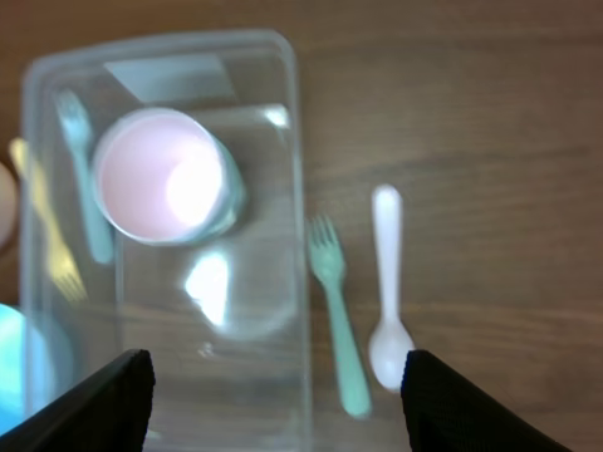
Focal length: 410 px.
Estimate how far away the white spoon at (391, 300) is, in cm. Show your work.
Real span ≈ 16.1 cm
Endpoints: (391, 186), (391, 391)
Apparent span = 391 - 186 = 205 px
Depth = focal length * real span / apparent span = 410 * 16.1 / 205 = 32.2 cm
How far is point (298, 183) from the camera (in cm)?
31.9
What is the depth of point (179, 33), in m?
0.366
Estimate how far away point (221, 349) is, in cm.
34.3
